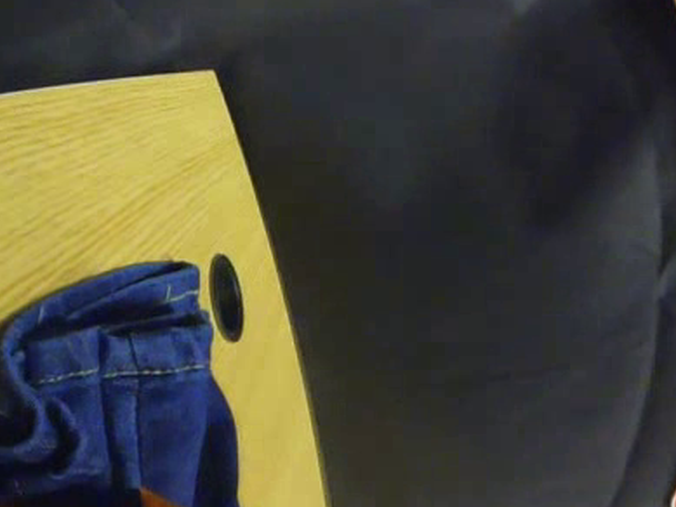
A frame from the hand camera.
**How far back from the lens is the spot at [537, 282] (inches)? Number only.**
17.8

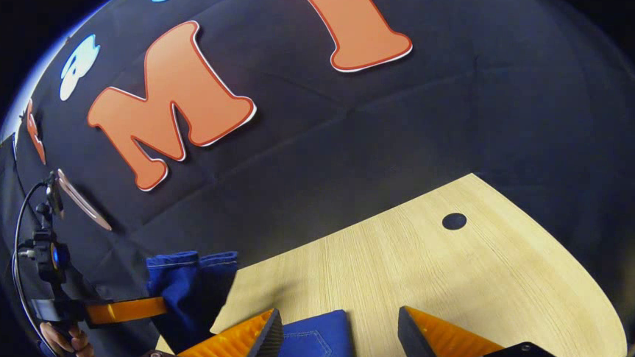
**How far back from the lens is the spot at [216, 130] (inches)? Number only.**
16.5

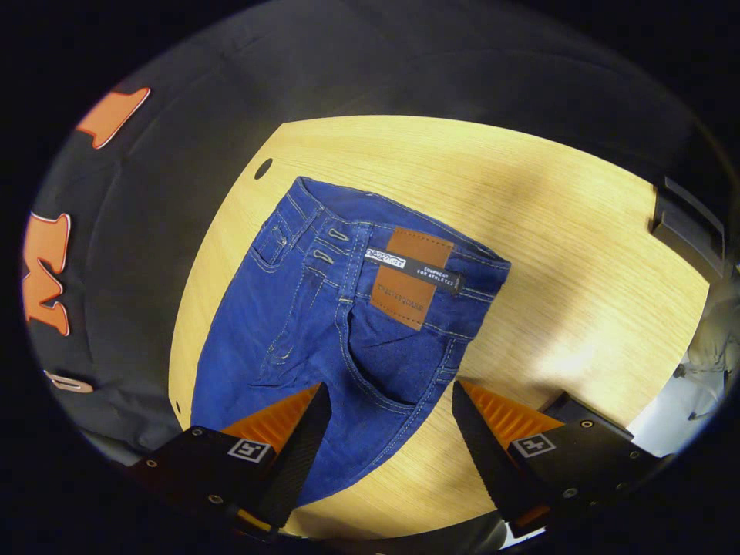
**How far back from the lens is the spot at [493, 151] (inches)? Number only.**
6.6

